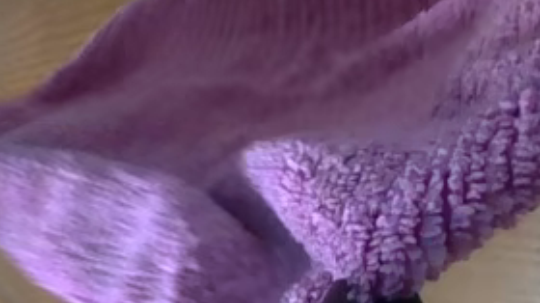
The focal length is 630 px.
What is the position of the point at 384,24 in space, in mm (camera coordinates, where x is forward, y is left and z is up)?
(226, -43, 47)

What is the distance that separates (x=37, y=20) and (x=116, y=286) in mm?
425

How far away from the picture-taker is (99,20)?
44.5 cm

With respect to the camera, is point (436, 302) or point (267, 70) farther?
point (267, 70)

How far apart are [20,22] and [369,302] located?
563 millimetres

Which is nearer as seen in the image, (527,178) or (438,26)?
(527,178)

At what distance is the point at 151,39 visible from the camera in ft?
1.031

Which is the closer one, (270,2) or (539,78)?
(539,78)

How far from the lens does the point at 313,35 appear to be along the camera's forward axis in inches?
10.05

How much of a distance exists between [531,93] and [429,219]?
0.030 meters

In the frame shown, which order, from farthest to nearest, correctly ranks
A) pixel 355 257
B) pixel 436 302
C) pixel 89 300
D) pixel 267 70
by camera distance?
pixel 267 70, pixel 436 302, pixel 89 300, pixel 355 257

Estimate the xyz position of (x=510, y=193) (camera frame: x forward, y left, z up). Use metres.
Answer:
(0.094, -0.037, -0.007)

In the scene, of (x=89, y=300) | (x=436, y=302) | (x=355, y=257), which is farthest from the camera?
(x=436, y=302)

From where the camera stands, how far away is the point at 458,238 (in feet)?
0.296

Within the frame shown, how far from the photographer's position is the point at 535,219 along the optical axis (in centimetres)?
19.2

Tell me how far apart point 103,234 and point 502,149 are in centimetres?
12.3

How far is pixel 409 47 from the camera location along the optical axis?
212 mm

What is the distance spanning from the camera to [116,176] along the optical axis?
0.191 m

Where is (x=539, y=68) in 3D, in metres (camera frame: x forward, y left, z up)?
(0.102, -0.046, 0.014)

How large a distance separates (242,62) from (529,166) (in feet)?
0.652

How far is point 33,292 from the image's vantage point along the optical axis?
60.4 centimetres

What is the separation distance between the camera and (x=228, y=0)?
295 millimetres

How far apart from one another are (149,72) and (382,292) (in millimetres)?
237
